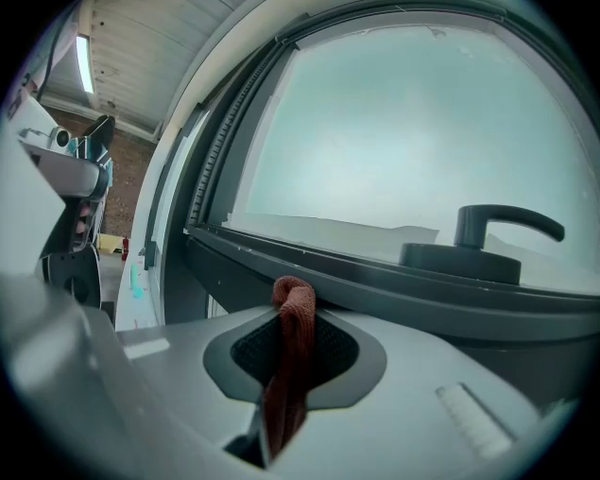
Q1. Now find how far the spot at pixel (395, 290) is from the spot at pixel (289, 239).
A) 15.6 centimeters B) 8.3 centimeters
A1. A) 15.6 centimeters

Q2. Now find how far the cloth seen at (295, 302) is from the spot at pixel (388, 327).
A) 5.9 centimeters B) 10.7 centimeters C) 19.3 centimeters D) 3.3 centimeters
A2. A) 5.9 centimeters

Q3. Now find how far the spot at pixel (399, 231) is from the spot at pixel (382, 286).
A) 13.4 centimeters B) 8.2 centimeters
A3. B) 8.2 centimeters

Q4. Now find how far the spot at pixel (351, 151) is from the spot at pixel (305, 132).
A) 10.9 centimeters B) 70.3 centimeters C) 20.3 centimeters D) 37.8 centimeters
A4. A) 10.9 centimeters

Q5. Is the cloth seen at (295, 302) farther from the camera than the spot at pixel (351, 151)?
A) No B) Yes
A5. A) No

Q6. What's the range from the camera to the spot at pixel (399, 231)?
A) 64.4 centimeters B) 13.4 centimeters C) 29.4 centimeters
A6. B) 13.4 centimeters

